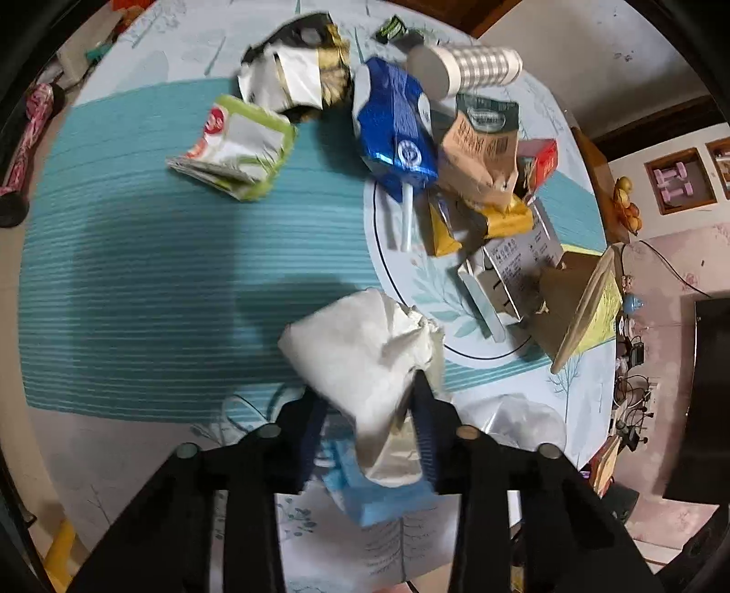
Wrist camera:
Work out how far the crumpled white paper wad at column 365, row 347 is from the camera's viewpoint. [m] It's roughly 0.106 meters from the lens.
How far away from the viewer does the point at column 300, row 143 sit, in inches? Its depth is about 5.9 inches.
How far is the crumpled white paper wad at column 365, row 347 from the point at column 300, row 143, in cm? Close to 13.1 centimeters.
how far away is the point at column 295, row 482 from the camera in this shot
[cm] It's roughly 6.5 centimeters from the lens.
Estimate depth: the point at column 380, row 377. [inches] About 4.0 inches from the camera.
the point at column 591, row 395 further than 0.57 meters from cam No
